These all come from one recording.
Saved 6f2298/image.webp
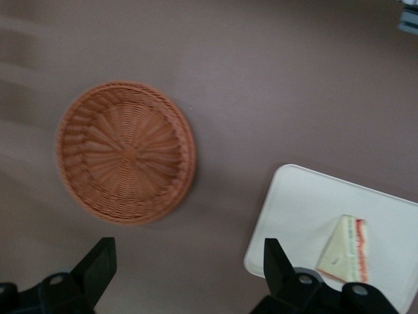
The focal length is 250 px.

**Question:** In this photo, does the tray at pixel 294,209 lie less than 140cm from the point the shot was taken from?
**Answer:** Yes

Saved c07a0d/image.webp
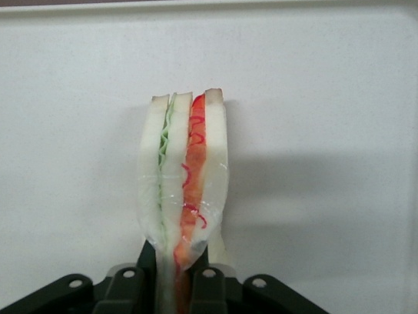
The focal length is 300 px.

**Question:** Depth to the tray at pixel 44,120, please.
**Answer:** About 21.8cm

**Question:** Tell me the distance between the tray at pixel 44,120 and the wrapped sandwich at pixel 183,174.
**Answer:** About 14.4cm

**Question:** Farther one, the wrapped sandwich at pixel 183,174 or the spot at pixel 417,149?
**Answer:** The spot at pixel 417,149

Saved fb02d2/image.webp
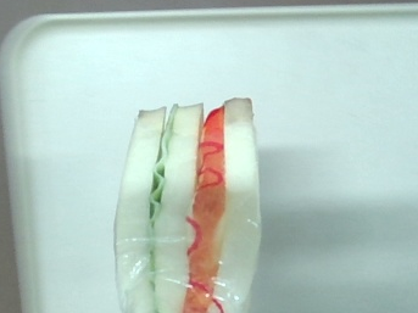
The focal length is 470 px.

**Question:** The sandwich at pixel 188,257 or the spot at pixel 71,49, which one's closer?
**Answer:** The sandwich at pixel 188,257

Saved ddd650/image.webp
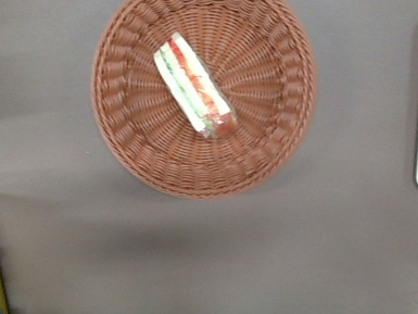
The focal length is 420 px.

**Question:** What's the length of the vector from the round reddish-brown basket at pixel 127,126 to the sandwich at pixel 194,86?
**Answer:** About 12.4cm

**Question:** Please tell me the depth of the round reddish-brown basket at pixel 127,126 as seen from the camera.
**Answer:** About 59.4cm

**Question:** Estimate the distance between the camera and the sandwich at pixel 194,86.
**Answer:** About 53.1cm

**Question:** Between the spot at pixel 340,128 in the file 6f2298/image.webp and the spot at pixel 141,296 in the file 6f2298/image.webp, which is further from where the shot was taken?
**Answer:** The spot at pixel 141,296 in the file 6f2298/image.webp

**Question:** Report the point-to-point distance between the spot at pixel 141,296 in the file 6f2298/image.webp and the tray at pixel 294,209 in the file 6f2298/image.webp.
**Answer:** About 41.6cm

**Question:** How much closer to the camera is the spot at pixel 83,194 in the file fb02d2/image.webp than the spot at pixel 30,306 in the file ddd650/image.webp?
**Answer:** 34.9cm

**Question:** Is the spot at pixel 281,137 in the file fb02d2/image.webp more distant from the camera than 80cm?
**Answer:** No

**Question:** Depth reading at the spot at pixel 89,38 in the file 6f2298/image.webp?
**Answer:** About 53.6cm

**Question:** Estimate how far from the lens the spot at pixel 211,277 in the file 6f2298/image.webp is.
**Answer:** About 58.7cm

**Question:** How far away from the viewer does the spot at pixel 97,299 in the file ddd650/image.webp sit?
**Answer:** About 67.4cm

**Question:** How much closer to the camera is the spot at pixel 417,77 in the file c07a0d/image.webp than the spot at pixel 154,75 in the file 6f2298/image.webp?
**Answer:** 31.6cm

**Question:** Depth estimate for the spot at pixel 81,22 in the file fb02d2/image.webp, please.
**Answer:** About 31.7cm

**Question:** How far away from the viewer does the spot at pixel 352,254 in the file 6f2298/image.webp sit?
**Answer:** About 55.4cm

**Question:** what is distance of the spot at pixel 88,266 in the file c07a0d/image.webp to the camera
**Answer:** About 23.5cm

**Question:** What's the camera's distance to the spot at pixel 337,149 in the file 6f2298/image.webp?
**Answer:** About 53.0cm

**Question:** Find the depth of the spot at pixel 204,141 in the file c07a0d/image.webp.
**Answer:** About 14.0cm

